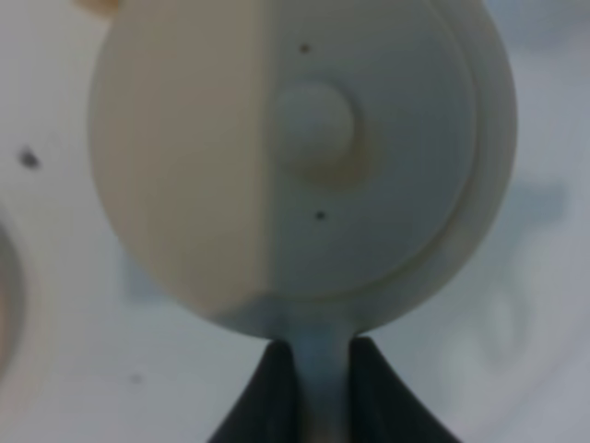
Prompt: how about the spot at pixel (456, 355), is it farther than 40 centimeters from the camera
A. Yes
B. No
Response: B. No

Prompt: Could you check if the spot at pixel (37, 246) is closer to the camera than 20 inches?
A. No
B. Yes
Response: B. Yes

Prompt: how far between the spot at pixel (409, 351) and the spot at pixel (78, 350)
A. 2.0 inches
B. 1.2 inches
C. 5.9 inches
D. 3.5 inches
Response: C. 5.9 inches

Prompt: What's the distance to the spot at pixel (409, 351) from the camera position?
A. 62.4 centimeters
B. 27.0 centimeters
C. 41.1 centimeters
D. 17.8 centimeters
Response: B. 27.0 centimeters

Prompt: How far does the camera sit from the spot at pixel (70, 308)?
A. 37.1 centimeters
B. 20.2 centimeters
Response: B. 20.2 centimeters

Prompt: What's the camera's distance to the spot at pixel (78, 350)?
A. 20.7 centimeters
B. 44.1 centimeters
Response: A. 20.7 centimeters

